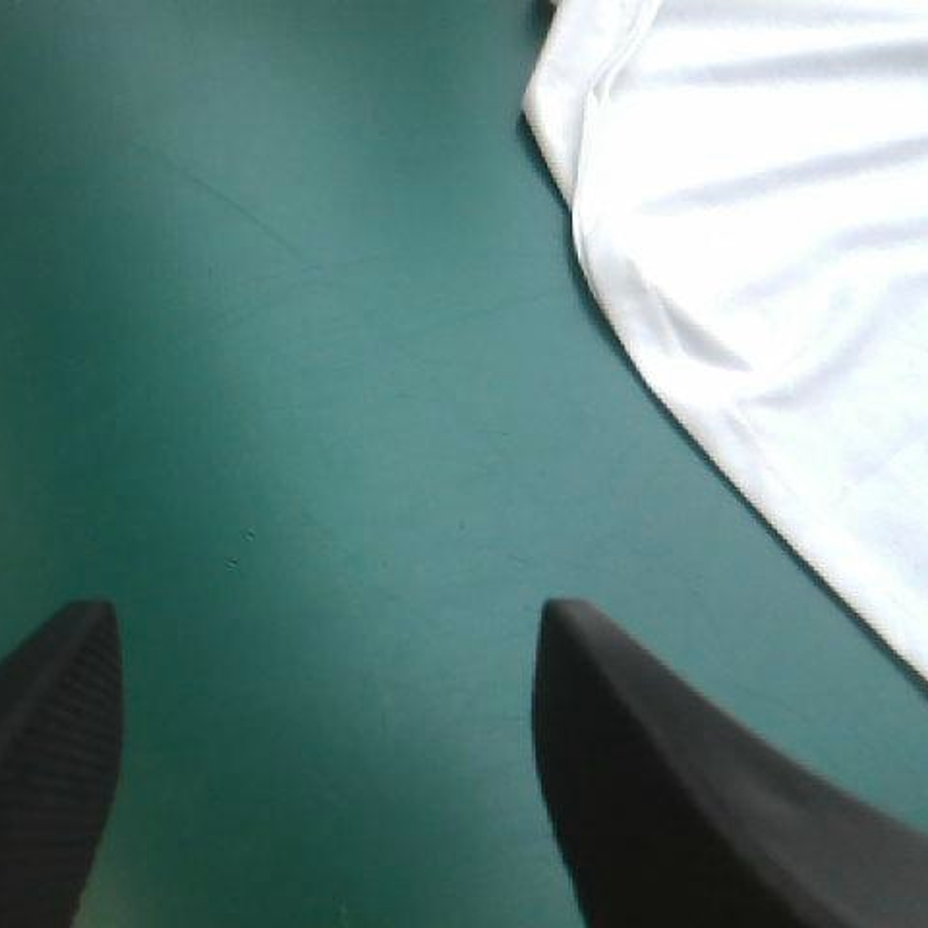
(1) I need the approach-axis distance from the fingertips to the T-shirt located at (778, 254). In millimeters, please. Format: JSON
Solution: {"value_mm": 317}
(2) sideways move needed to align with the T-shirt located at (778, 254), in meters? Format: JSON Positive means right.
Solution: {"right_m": 0.200}
